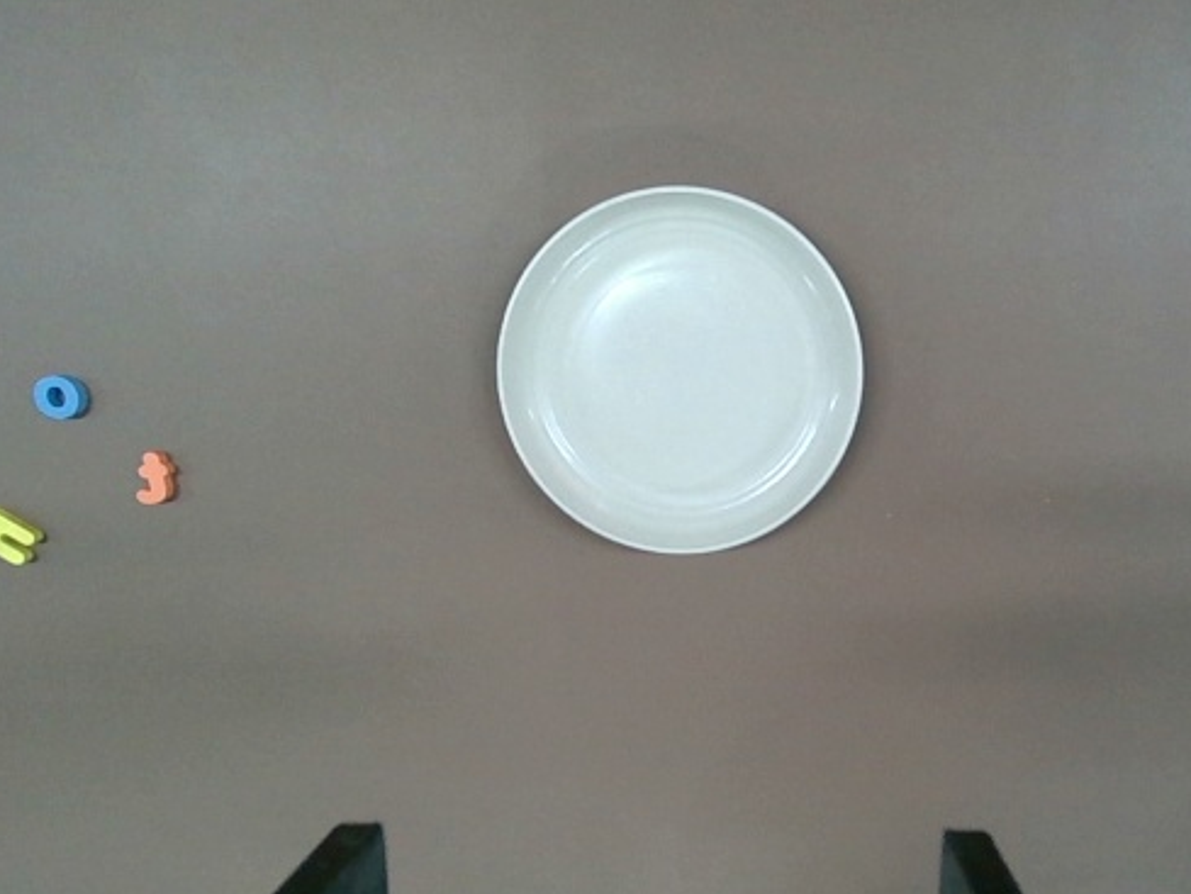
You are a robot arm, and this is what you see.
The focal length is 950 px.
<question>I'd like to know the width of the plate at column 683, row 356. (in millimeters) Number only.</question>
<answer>198</answer>
